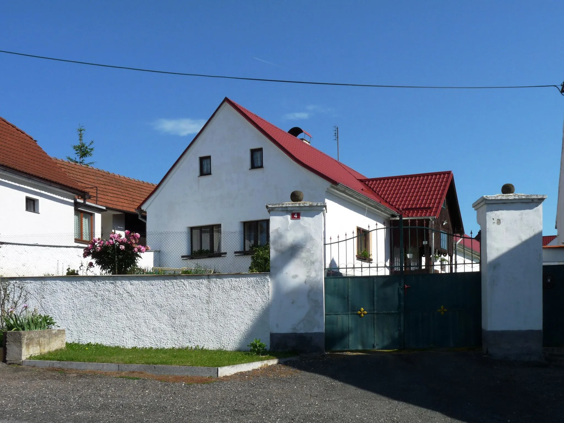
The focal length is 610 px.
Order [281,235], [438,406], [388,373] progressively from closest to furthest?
[438,406], [388,373], [281,235]

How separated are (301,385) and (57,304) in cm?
620

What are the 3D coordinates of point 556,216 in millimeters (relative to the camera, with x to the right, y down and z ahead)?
(12672, 222, 28312)

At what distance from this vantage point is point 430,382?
9.41 m

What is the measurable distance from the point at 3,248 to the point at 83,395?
9161 mm

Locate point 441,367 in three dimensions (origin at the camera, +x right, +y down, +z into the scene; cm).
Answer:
(271, 265, 1042)

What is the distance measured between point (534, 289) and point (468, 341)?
160cm

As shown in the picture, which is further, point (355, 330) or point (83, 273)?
point (83, 273)

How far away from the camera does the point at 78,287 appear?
12.8 m

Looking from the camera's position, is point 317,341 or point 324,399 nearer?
point 324,399

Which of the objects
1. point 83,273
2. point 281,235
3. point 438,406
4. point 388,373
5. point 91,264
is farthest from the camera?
point 83,273

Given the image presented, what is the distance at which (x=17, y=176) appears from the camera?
67.4 feet

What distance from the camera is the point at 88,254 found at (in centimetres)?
1471

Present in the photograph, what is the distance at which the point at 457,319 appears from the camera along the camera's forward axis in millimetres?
11961

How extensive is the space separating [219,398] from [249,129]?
1457 centimetres

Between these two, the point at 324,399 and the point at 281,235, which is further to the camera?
the point at 281,235

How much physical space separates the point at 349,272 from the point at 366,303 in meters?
7.66

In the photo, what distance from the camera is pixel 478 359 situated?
11.1 metres

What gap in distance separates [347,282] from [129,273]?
5694 millimetres

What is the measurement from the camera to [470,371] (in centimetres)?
1015

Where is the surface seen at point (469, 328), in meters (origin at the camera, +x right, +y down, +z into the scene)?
(3.65, 2.27, 11.93)

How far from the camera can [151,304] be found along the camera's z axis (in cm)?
1238

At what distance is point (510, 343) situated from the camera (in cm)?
1128
